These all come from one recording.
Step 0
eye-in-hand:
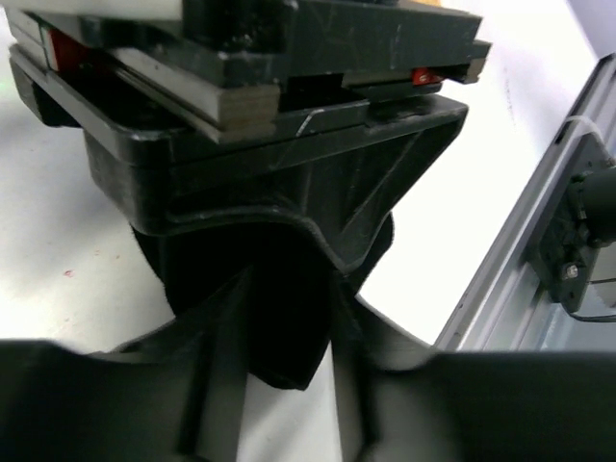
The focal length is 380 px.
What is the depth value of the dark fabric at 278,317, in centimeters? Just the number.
15.0
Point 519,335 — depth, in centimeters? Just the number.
26.9
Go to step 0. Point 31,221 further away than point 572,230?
No.
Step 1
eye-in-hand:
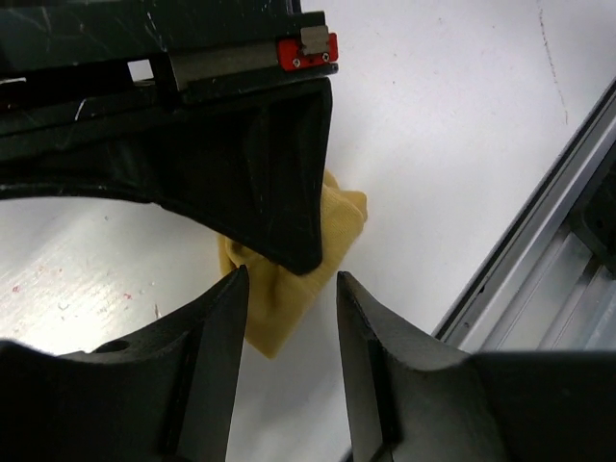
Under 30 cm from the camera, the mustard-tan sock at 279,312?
Yes.
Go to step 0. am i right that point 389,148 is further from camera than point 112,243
No.
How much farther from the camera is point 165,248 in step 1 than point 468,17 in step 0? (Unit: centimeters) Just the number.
8.7
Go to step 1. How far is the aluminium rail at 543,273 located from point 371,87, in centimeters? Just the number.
15.2
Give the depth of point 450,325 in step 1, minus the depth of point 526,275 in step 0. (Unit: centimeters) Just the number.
-8.4
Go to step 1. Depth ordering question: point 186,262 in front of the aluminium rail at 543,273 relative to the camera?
Yes.
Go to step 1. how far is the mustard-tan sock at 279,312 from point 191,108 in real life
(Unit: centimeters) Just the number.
10.0
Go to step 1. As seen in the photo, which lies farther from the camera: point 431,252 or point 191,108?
point 431,252
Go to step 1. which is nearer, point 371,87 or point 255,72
point 255,72
